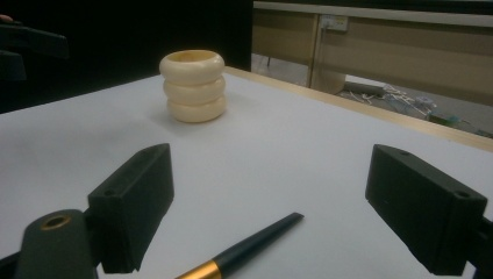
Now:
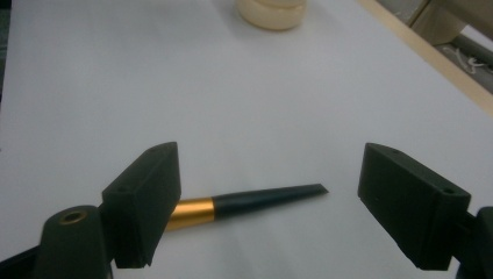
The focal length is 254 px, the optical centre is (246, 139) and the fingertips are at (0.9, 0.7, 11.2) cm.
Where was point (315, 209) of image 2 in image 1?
[301, 236]
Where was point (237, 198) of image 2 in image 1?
[234, 250]
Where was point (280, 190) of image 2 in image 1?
[266, 229]
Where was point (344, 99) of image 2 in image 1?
[287, 147]
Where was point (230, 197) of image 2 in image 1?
[228, 251]
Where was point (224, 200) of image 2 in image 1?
[224, 256]
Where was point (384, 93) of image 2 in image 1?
[313, 132]
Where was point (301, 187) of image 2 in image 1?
[281, 220]
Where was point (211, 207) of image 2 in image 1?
[215, 267]
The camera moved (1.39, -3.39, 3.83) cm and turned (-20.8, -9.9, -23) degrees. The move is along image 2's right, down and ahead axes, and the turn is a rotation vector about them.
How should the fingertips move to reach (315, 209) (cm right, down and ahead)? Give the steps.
Same point in image 1: (301, 236)
Lens distortion: small
With the camera's turn undone = (301, 236) rotated by (20.8, 9.9, 23) degrees = (318, 165)
Disparity in y = 165 - 209 = -44 px
Pixels from centre = 165 - 139 = 26 px
Depth = (focal length · move down - pixels from centre · move ahead) / disparity = (254 · (-3.39) - 26 · 3.83) / (-44) = (-861.06 - 99.58) / (-44) = -960.64 / (-44) = 21.8 cm
Right of the camera = (x - centre x) · depth / focal length = (315 - 246) · 21.8 / 254 = 5.9 cm
Down from the camera = (y - centre y) · depth / focal length = (209 - 139) · 21.8 / 254 = 6.0 cm
From the fingertips = (right, down, depth) - fingertips = (5.9, 6.0, 21.8) - (0.9, 0.7, 11.2) = (5.0, 5.3, 10.6) cm
Between the fingers? no
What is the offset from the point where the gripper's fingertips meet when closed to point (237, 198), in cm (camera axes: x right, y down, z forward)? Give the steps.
Same point in image 1: (234, 250)
Lens distortion: small
With the camera's turn undone = (234, 250) rotated by (20.8, 9.9, 23) degrees = (255, 150)
Disparity in y = 150 - 198 = -48 px
Pixels from centre = 150 - 139 = 11 px
Depth = (focal length · move down - pixels from centre · move ahead) / disparity = (254 · (-3.39) - 11 · 3.83) / (-48) = (-861.06 - 42.13) / (-48) = -903.19 / (-48) = 18.8 cm
Right of the camera = (x - centre x) · depth / focal length = (237 - 246) · 18.8 / 254 = -0.7 cm
Down from the camera = (y - centre y) · depth / focal length = (198 - 139) · 18.8 / 254 = 4.4 cm
From the fingertips = (right, down, depth) - fingertips = (-0.7, 4.4, 18.8) - (0.9, 0.7, 11.2) = (-1.6, 3.7, 7.6) cm
Between the fingers? no
